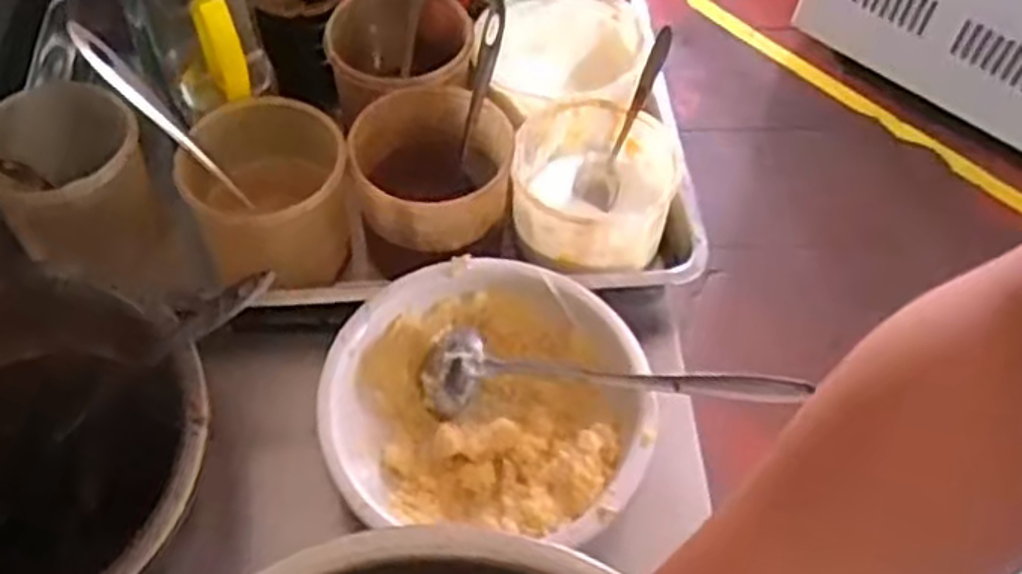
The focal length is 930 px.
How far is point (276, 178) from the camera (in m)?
0.701
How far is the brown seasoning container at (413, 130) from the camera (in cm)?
75.9
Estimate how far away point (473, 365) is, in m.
0.621
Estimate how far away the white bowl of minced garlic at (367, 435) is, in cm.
67.0
